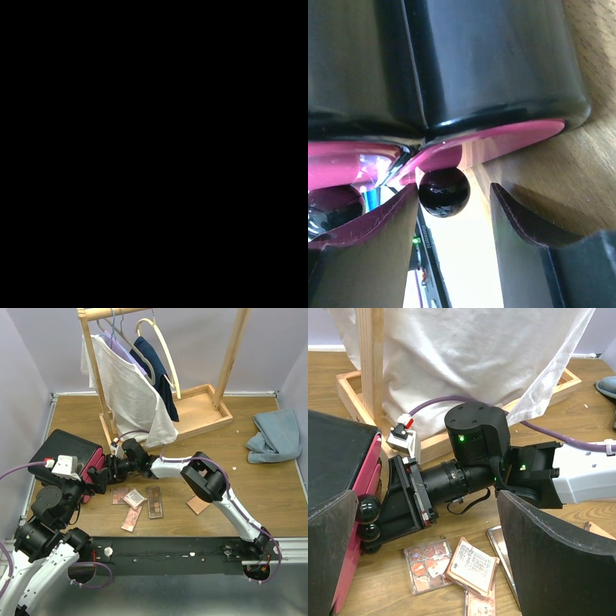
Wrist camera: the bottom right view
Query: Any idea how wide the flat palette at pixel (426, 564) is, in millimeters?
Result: Looks like 59 mm.
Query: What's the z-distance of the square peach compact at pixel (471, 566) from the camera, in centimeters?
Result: 36.7 cm or so.
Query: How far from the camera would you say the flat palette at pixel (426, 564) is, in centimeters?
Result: It's 37.4 cm away.
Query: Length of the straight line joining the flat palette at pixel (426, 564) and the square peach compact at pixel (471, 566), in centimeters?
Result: Somewhere around 6.6 cm.
